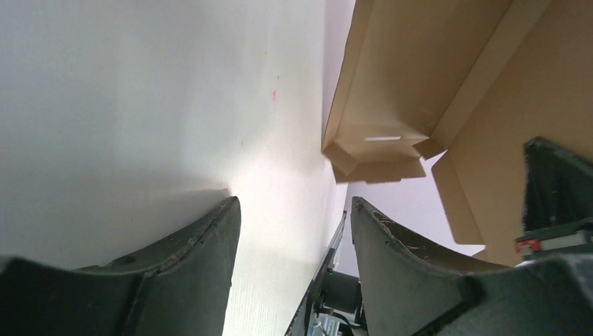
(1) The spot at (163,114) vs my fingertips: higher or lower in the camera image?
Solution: Higher.
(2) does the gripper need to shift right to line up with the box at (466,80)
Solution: yes
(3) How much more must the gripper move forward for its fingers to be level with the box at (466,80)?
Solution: About 195 millimeters.
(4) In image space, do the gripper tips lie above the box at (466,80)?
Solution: No.
